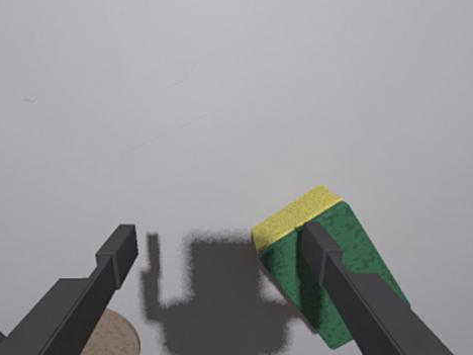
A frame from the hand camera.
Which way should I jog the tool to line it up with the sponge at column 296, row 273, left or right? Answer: right
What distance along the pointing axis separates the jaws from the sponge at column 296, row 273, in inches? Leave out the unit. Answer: 0.4
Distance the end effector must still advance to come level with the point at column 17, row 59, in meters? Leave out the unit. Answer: 0.046
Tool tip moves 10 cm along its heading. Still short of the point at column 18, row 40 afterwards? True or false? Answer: false
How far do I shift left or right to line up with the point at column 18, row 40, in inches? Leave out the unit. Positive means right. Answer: -5.2
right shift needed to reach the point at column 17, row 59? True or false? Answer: false
